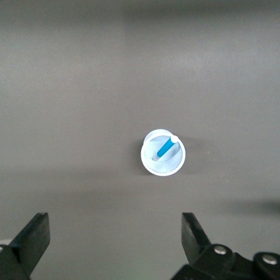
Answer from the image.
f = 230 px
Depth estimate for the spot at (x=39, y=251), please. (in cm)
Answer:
13.2 cm from the camera.
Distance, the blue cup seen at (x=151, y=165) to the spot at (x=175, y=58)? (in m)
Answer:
Straight line: 0.252 m.
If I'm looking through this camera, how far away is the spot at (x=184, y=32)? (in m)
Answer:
0.517 m.
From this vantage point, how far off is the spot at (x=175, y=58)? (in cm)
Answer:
Depth: 52.7 cm.
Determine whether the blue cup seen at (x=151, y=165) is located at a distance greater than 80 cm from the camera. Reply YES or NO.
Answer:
NO.
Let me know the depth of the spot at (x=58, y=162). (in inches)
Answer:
The spot at (x=58, y=162) sits about 22.7 in away.
